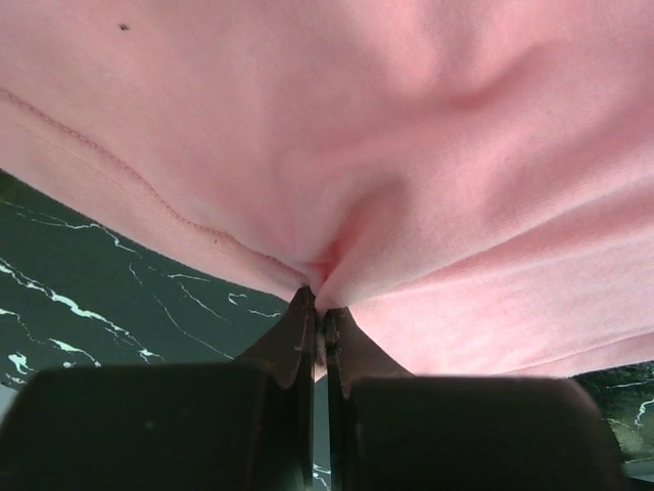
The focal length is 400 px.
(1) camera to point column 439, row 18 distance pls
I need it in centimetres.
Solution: 9.0 centimetres
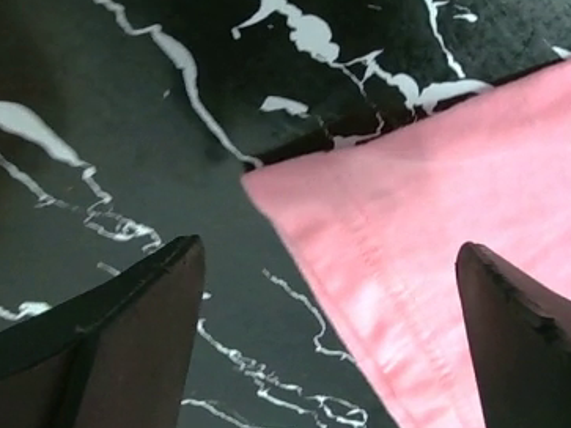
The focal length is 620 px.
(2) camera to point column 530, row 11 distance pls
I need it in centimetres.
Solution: 13.1 centimetres
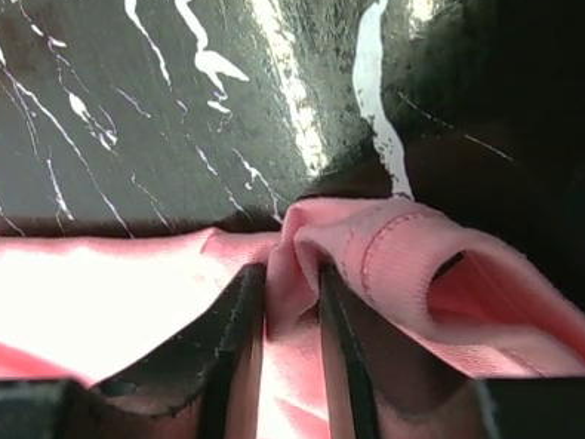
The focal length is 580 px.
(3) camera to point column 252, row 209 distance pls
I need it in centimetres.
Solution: 15.1 centimetres
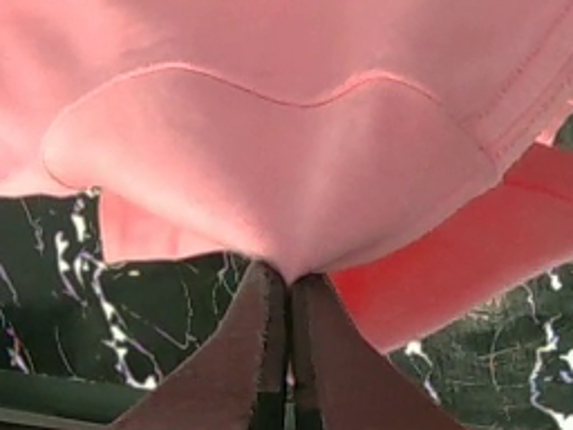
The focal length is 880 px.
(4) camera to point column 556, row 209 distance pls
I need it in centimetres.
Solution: 21.2 centimetres
